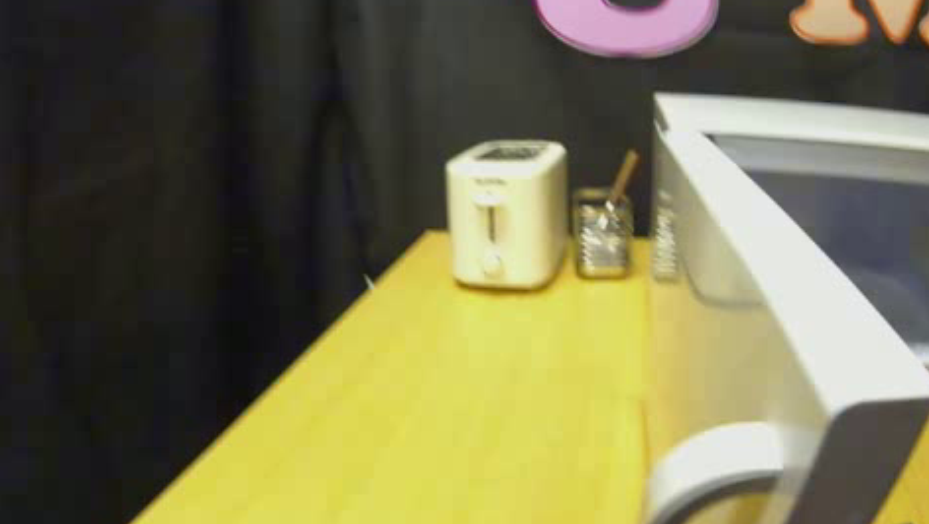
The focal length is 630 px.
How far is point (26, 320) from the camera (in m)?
0.538
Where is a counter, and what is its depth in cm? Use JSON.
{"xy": [398, 452], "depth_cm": 44.6}
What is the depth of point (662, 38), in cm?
82.3
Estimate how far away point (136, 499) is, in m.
0.670
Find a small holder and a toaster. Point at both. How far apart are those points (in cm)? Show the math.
Small holder: at (601, 231), depth ≈ 75.9 cm
Toaster: at (506, 213), depth ≈ 69.9 cm
Difference across the image ≈ 12.7 cm
Depth difference = 75.9 − 69.9 = 6.0 cm
Straight-line distance = √(difference across the image² + depth difference²) = √(12.7² + 6.0²) = 14.0 cm
